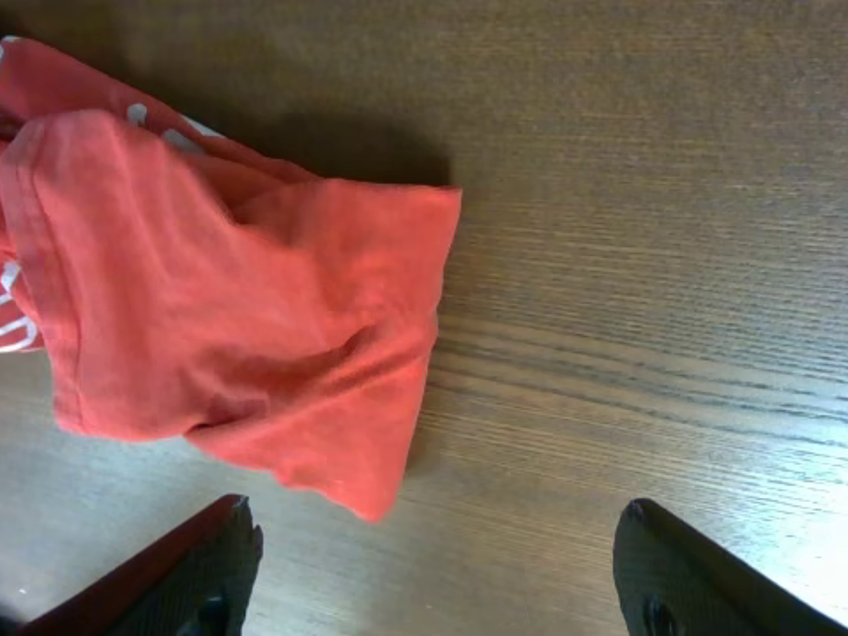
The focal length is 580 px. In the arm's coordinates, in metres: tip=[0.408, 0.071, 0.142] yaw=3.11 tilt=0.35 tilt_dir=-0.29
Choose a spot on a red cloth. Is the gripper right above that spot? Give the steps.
Red cloth: pixel (218, 280)
Going straight down, the gripper lands at: (563, 286)
Gap right in the picture ≈ -0.122 m
Gap up in the picture ≈ 0.004 m
Picture right, in the arm's axes = (cos(yaw), sin(yaw)) = (cos(3.11), sin(3.11)) = (-1.000, 0.032)
Picture up, in the arm's axes = (-sin(yaw), cos(yaw)) = (-0.032, -1.000)
Move = gap right × picture right + gap up × picture up = -0.122 × (-1.000, 0.032) + 0.004 × (-0.032, -1.000) = (0.122, -0.008) m
Target = tip + move = (0.408, 0.071) + (0.122, -0.008) = (0.530, 0.063) m
Distance to move = √(0.122² + (-0.008)²) = 0.122 m
Lined up (within 0.02 m)? 0.122 ≥ 0.02, so no
